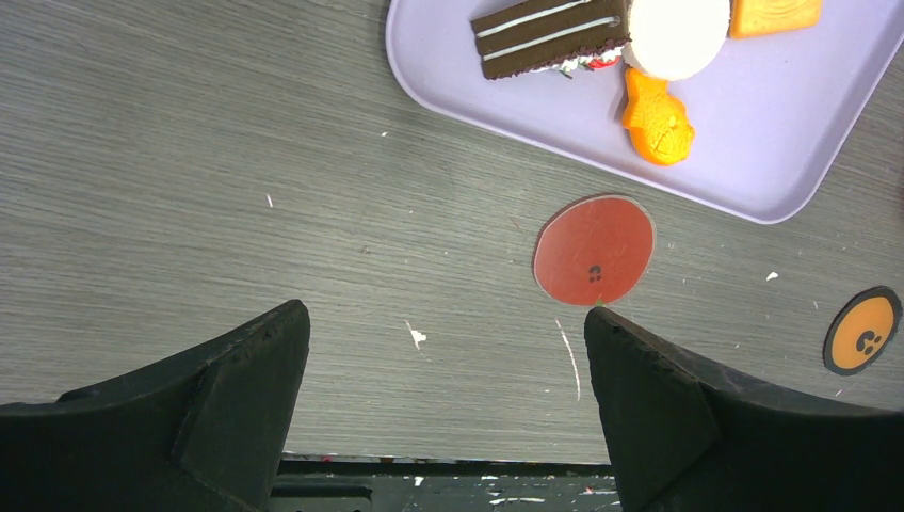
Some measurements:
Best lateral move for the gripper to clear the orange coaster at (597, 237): left.
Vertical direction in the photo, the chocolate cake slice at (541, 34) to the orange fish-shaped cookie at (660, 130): down.
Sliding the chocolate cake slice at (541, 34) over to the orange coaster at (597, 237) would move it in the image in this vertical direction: down.
